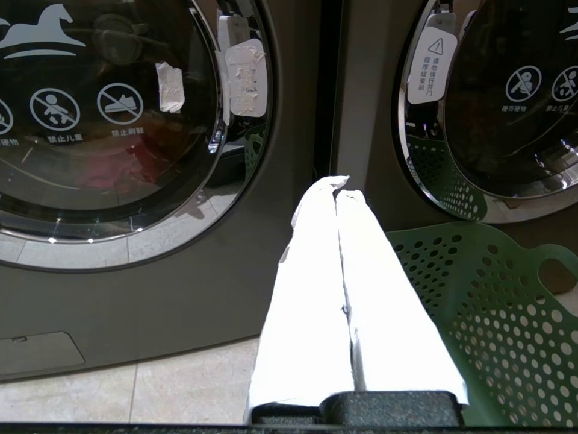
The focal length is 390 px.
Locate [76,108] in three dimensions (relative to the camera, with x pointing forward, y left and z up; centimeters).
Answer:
(49.3, 26.4, 13.5)

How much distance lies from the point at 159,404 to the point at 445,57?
77.3 cm

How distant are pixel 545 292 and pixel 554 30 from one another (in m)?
0.387

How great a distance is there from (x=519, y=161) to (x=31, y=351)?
937 millimetres

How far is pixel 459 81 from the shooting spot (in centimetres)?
54.2

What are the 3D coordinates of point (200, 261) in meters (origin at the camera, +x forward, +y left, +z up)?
(0.684, 0.154, -0.077)

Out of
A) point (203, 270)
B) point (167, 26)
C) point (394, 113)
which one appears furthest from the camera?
point (203, 270)

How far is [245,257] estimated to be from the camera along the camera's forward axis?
2.322 ft

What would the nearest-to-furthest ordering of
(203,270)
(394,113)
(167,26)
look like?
(167,26)
(394,113)
(203,270)

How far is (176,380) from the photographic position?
79.5 cm

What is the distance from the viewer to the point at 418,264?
0.748m

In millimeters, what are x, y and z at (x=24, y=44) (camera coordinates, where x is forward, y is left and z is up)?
(441, 293, 191)

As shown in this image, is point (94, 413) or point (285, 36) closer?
point (285, 36)

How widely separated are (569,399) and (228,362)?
60.7cm

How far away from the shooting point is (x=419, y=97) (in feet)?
1.784

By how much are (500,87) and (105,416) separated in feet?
2.888

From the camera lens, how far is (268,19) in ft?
1.560

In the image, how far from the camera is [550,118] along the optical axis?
61.1 cm

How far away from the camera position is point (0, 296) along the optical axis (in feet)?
2.087

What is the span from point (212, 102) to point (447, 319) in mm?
657

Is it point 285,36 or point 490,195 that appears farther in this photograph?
point 490,195

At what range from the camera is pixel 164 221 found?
0.622 meters

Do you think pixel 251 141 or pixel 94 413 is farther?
pixel 94 413
